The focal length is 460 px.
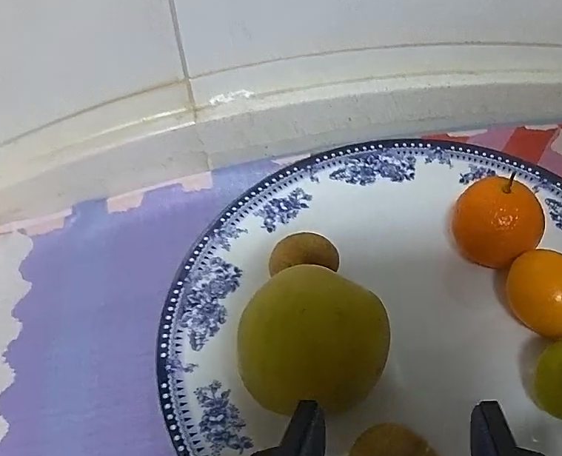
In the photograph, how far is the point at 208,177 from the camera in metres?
0.247

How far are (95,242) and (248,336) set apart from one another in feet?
0.452

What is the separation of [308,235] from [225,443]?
0.289 ft

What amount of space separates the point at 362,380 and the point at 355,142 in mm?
151

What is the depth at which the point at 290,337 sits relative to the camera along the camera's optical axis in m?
0.128

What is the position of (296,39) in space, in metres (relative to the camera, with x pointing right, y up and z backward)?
(0.003, 0.097, -0.222)

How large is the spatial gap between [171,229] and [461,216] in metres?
0.141

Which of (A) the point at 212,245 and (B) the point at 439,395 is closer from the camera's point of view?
(B) the point at 439,395

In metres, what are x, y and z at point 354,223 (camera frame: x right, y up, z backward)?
(0.034, 0.002, -0.213)

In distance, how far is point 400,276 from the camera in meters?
0.189

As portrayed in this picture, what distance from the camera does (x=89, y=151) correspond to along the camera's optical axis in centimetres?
23.4

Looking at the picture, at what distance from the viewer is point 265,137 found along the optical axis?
24.2 centimetres

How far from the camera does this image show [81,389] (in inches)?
6.99

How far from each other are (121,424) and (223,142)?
14.7 cm

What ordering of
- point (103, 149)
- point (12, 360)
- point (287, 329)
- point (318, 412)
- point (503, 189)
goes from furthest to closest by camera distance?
point (103, 149) → point (12, 360) → point (503, 189) → point (287, 329) → point (318, 412)

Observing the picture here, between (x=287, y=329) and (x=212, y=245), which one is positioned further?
(x=212, y=245)

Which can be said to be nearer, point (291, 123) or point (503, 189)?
point (503, 189)

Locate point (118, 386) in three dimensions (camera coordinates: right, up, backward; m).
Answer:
(-0.071, -0.062, -0.176)

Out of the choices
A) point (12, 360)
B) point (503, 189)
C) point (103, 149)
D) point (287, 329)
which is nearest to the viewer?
point (287, 329)

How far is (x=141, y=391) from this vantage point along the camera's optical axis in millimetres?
172

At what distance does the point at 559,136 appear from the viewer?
0.240 metres

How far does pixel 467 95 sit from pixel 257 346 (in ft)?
0.613

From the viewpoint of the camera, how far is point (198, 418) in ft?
0.487
